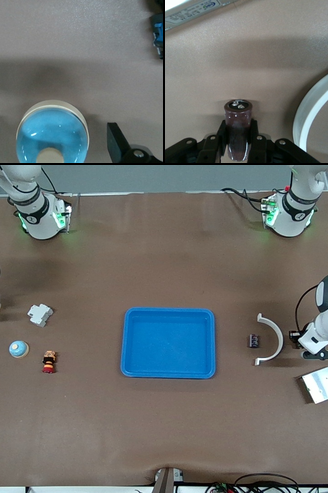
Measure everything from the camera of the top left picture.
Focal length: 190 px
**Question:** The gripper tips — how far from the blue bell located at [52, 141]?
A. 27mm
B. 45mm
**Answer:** A.

